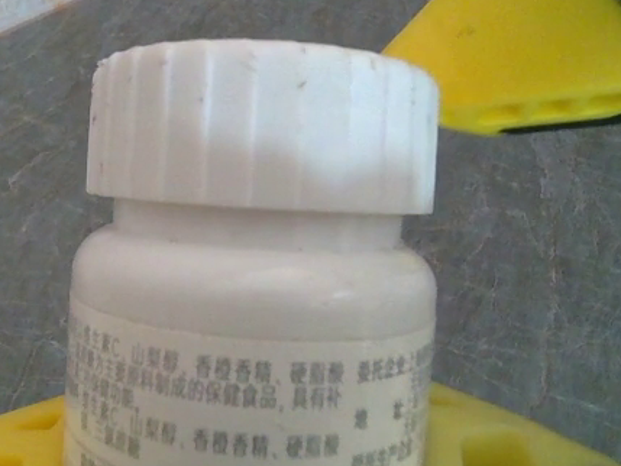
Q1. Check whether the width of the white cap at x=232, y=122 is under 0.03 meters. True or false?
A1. True

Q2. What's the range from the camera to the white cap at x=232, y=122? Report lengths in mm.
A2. 52 millimeters

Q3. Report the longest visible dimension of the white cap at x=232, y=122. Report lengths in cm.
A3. 3.8 centimeters

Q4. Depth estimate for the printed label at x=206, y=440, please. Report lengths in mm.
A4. 52 millimeters

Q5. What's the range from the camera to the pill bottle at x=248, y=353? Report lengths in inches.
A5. 2.0 inches

